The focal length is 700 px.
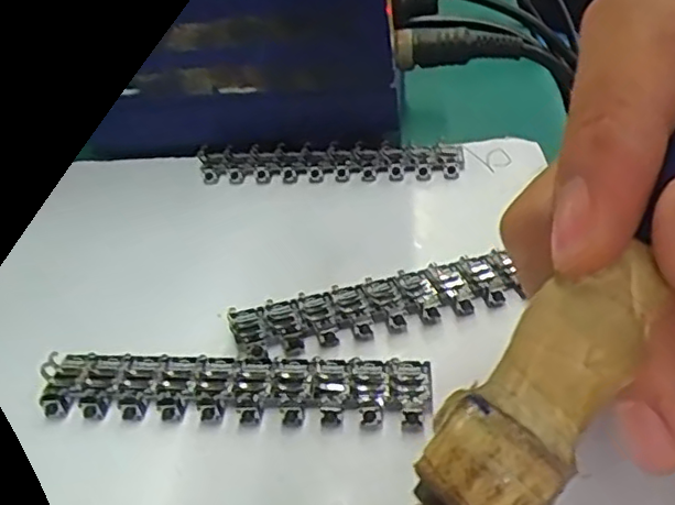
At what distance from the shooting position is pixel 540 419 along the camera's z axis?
11.0 cm

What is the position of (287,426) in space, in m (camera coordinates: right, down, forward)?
(-0.013, 0.047, 0.190)

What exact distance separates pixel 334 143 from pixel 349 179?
0.02 m

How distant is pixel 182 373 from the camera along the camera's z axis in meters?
0.20

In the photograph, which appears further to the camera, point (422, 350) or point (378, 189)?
point (378, 189)

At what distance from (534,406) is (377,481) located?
77mm

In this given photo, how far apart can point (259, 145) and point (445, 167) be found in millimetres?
79

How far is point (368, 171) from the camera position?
0.28 m

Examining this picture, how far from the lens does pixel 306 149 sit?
0.961ft

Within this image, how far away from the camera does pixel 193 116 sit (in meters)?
0.29

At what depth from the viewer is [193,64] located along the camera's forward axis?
0.917ft

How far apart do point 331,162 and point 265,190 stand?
3.0 cm

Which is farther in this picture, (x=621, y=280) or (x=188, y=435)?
(x=188, y=435)

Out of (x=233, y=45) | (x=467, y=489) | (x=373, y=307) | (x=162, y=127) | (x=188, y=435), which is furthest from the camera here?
(x=162, y=127)

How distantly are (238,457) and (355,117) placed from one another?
0.16 meters

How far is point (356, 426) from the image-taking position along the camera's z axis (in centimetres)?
18.9

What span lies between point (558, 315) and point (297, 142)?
0.20 m

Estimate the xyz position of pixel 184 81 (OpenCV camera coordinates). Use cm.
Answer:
(-6.2, -7.0, 28.5)

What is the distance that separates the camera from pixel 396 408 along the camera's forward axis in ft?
0.63

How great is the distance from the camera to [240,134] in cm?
29.6

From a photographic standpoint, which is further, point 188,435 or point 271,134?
point 271,134

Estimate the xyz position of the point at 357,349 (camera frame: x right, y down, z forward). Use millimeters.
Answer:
(6, 29, 211)

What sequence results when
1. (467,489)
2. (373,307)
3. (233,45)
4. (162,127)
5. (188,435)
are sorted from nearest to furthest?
(467,489) → (188,435) → (373,307) → (233,45) → (162,127)
